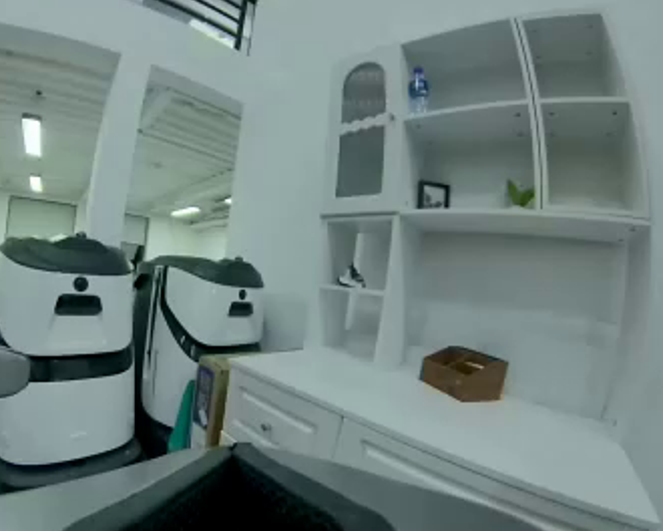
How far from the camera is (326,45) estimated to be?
1.675m

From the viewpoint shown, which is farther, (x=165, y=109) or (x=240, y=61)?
(x=165, y=109)

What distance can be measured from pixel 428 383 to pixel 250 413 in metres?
0.542

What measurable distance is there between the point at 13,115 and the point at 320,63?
3.139 metres

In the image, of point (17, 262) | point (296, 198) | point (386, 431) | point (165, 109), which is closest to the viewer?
point (386, 431)

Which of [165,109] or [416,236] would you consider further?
[165,109]

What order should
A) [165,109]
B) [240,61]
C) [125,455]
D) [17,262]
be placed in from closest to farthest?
[17,262], [125,455], [240,61], [165,109]

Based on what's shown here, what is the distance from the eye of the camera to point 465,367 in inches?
34.94

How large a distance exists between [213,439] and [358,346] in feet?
2.216

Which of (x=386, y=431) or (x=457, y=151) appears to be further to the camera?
(x=457, y=151)

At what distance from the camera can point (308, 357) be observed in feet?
3.308

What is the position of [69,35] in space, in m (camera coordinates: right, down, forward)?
(-1.403, -1.464, 1.152)

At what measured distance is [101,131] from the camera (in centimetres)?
142.1

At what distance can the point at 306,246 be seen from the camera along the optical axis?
1617 mm

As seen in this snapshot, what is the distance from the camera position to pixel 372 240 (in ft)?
4.384

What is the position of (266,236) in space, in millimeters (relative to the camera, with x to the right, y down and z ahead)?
(-387, -181, 1827)

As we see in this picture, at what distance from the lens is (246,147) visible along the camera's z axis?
207.4cm

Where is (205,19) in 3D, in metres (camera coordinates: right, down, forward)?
(-0.872, -2.079, 2.040)

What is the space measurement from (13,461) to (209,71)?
253.2 cm

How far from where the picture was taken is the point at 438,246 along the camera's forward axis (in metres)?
1.186

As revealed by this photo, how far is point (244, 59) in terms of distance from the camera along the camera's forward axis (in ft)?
6.966

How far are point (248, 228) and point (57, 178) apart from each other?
4097mm

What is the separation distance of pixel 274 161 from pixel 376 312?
44.58 inches
